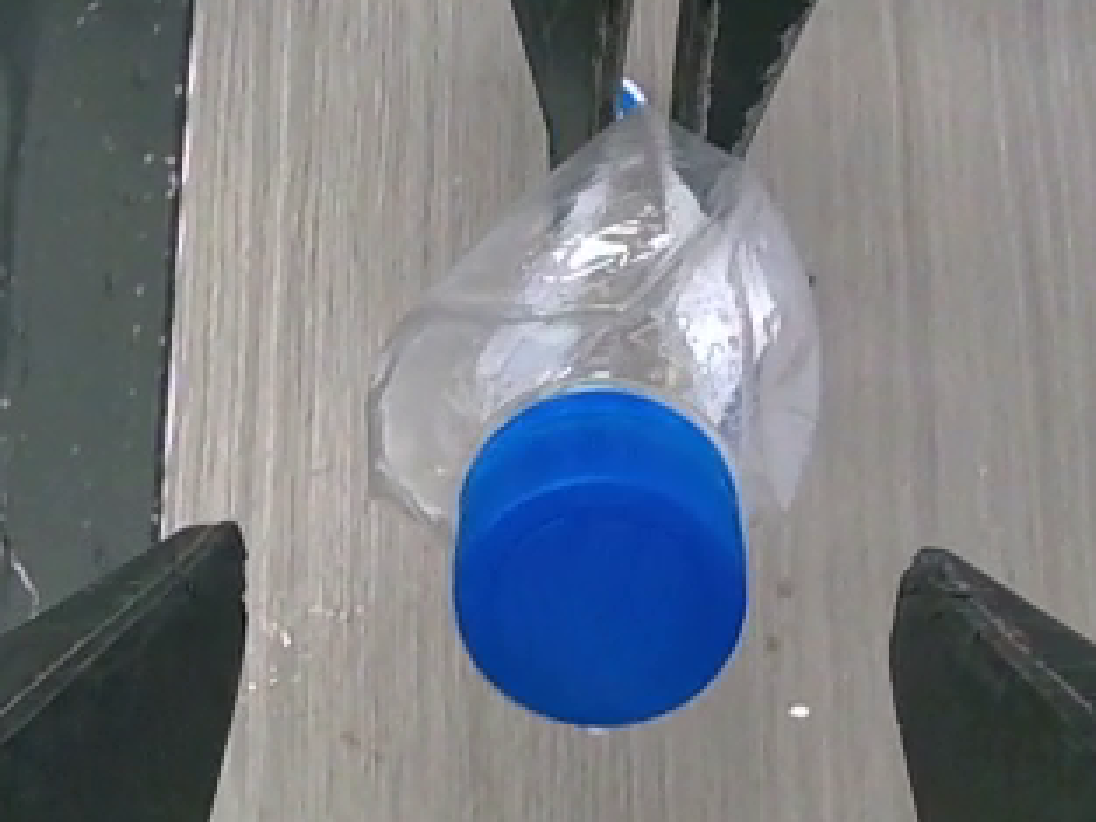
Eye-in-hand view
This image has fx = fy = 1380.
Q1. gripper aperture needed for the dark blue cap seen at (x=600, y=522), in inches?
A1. I'd say 1.1 in.

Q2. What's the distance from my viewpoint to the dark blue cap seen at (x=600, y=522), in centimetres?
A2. The depth is 13.2 cm.

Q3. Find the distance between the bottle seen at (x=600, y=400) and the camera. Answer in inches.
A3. 5.5 in or so.

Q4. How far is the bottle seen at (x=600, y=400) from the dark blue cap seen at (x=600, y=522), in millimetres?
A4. Just about 15 mm.

